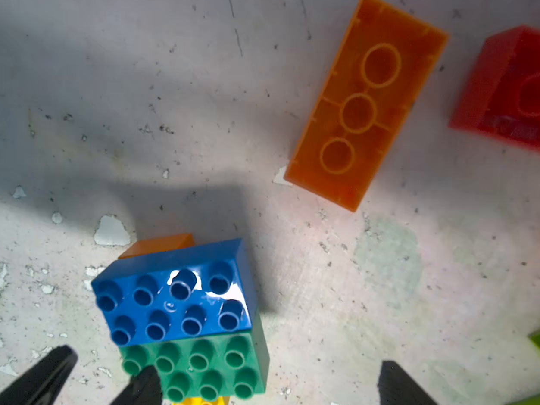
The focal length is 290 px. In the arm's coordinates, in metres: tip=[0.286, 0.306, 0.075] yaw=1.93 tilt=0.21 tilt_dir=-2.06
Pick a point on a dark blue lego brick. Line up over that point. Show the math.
Dark blue lego brick: pixel (182, 293)
Spot straight below the gripper: (281, 272)
Error right in the image ≈ -0.036 m
Error up in the image ≈ 0.011 m (as if seen from straight overhead; perspective puts the point's pixel below the landing spot)
Image right, in the arm's axes = (cos(yaw), sin(yaw)) = (cos(1.93), sin(1.93)) = (-0.352, 0.936)
Image up, in the arm's axes = (-sin(yaw), cos(yaw)) = (-0.936, -0.352)
Move = error right × image right + error up × image up = -0.036 × (-0.352, 0.936) + 0.011 × (-0.936, -0.352) = (0.002, -0.038) m
Target = tip + move = (0.286, 0.306) + (0.002, -0.038) = (0.288, 0.268) m
Distance to move = √(0.002² + (-0.038)²) = 0.038 m
Lined up already (within 0.02 m)? 0.038 ≥ 0.02, so no
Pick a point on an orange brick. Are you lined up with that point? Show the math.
Orange brick: pixel (392, 47)
Spot straight below the gripper: (281, 272)
Error right in the image ≈ 0.037 m
Error up in the image ≈ 0.097 m
Image right, in the arm's axes = (cos(yaw), sin(yaw)) = (cos(1.93), sin(1.93)) = (-0.352, 0.936)
Image up, in the arm's axes = (-sin(yaw), cos(yaw)) = (-0.936, -0.352)
Move = error right × image right + error up × image up = 0.037 × (-0.352, 0.936) + 0.097 × (-0.936, -0.352) = (-0.104, 0.000) m
Target = tip + move = (0.286, 0.306) + (-0.104, 0.000) = (0.182, 0.306) m
Distance to move = √((-0.104)² + 0.000²) = 0.104 m
Lined up (within 0.02 m)? 0.104 ≥ 0.02, so no
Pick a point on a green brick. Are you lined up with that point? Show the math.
Green brick: pixel (211, 366)
Spot straight below the gripper: (281, 272)
Error right in the image ≈ -0.027 m
Error up in the image ≈ -0.024 m
Image right, in the arm's axes = (cos(yaw), sin(yaw)) = (cos(1.93), sin(1.93)) = (-0.352, 0.936)
Image up, in the arm's axes = (-sin(yaw), cos(yaw)) = (-0.936, -0.352)
Move = error right × image right + error up × image up = -0.027 × (-0.352, 0.936) + (-0.024) × (-0.936, -0.352) = (0.032, -0.017) m
Target = tip + move = (0.286, 0.306) + (0.032, -0.017) = (0.318, 0.289) m
Distance to move = √(0.032² + (-0.017)²) = 0.036 m
Lined up (within 0.02 m)? 0.036 ≥ 0.02, so no
